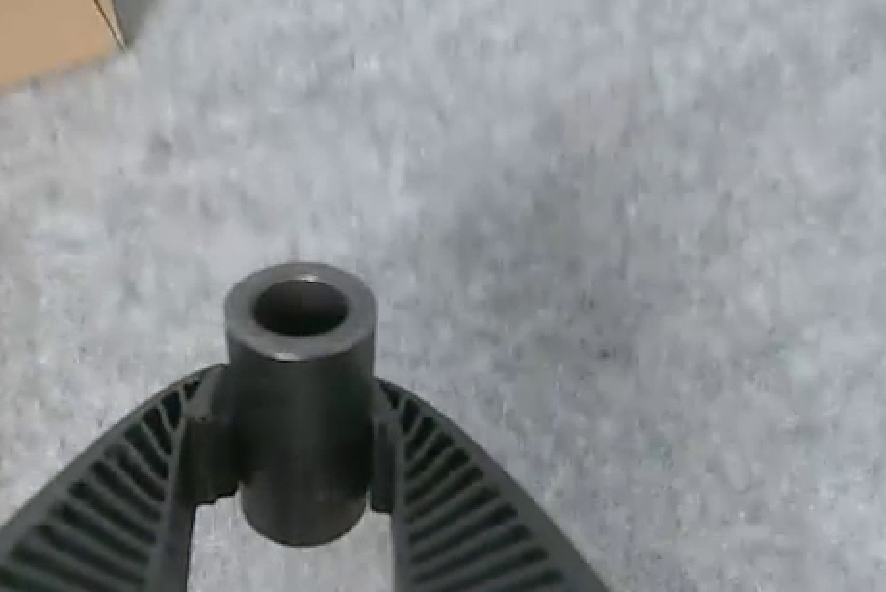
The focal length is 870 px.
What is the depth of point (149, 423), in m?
0.117
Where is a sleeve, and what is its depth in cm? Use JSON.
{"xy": [299, 394], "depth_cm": 11.3}
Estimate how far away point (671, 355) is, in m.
0.277
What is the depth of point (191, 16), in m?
0.331
